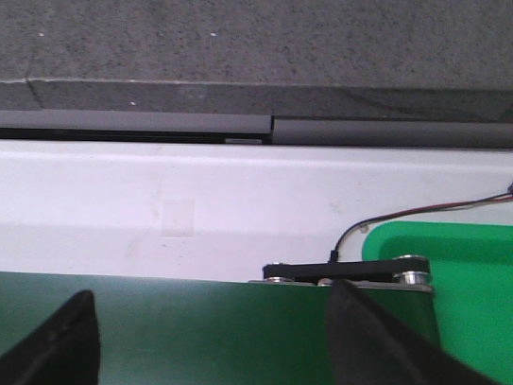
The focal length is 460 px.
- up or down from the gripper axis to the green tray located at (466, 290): Down
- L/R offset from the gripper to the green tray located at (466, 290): Right: 8.2 in
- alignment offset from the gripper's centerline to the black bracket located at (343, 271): Right: 3.7 in, down: 3.9 in
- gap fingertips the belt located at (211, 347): 8.0 in
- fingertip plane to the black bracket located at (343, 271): 7.6 in
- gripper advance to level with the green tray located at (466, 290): 8.9 in
